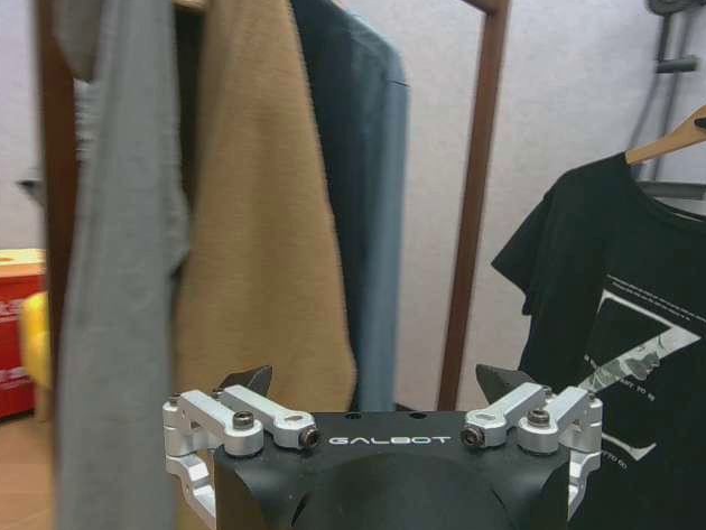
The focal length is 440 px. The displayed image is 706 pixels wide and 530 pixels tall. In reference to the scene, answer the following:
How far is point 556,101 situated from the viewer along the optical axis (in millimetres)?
1069

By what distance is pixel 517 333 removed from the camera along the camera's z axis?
1467mm

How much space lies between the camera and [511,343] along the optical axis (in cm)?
146.3

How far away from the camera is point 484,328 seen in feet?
4.887

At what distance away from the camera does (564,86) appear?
42.22 inches
